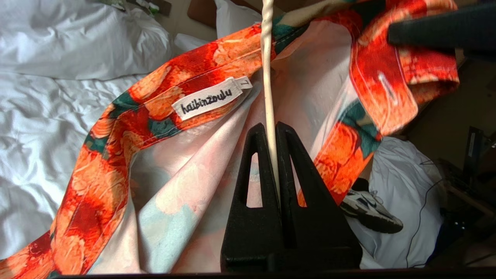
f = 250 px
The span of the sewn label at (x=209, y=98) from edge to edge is 1.5cm.
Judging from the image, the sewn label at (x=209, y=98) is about 5.5cm long.
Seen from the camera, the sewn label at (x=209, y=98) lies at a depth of 16.7cm.
